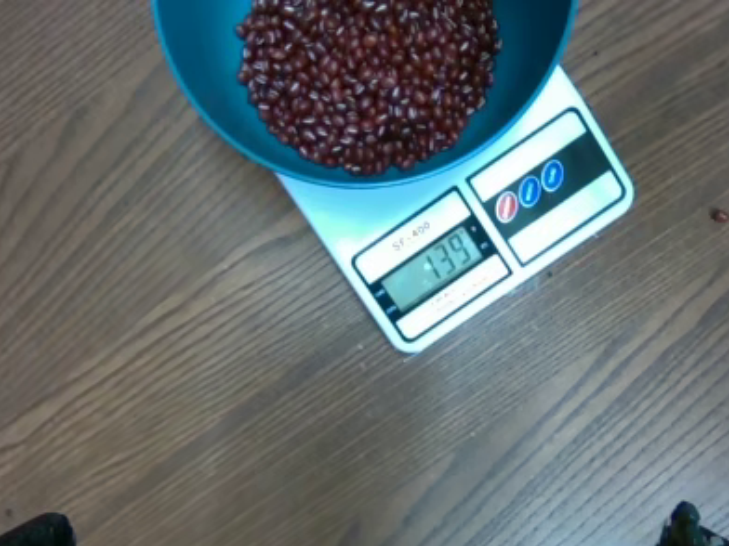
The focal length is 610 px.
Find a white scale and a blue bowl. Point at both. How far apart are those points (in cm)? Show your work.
White scale: at (437, 242), depth ≈ 32.1 cm
Blue bowl: at (536, 52), depth ≈ 25.9 cm
Offset in the image plane ≈ 8.1 cm
Depth offset = 32.1 - 25.9 = 6.2 cm
Total distance = √(offset in the image plane² + depth offset²) = √(8.1² + 6.2²) = 10.2 cm
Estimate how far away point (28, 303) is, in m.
0.348
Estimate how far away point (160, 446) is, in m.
0.349
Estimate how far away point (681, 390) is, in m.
0.337
